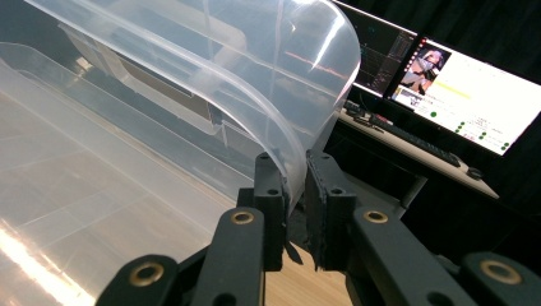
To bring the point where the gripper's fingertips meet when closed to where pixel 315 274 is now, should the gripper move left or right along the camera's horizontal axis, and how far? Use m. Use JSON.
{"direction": "right", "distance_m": 0.058}

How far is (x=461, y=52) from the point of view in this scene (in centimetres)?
133.7

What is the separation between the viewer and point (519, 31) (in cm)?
154.8

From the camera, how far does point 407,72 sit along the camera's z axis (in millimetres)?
1443

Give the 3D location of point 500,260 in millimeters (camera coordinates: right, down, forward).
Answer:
(46, 22, 55)

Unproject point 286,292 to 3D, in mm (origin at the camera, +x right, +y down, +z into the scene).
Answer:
(21, 179, 354)

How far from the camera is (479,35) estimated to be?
1606 millimetres

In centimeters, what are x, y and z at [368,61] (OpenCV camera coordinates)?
(53.5, -49.7, 150.8)

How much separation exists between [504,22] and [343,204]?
2111 millimetres

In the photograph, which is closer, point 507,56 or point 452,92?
point 452,92

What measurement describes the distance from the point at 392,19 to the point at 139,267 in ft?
5.567

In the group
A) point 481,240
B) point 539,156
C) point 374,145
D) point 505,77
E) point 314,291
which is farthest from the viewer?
point 481,240

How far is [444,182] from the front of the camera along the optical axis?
1002 mm

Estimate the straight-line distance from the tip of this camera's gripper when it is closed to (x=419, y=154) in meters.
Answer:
1.143

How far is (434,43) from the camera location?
1371 millimetres

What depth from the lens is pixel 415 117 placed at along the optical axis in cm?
149.4

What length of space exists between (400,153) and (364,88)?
641mm

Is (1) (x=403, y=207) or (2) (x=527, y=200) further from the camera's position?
(2) (x=527, y=200)

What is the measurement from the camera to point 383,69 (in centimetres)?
148.5

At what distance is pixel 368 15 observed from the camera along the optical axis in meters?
1.465

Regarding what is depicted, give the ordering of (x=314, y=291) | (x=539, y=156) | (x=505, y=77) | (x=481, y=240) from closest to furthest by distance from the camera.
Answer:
(x=314, y=291), (x=505, y=77), (x=539, y=156), (x=481, y=240)

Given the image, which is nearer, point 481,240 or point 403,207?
point 403,207

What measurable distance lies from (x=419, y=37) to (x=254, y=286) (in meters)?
1.655

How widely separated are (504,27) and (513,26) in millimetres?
40

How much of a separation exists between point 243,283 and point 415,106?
1.629 metres

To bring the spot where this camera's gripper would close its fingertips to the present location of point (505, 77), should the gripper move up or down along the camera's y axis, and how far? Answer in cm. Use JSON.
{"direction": "up", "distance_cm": 36.1}

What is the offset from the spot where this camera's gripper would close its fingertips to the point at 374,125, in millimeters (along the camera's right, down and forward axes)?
(476, -134, 1174)
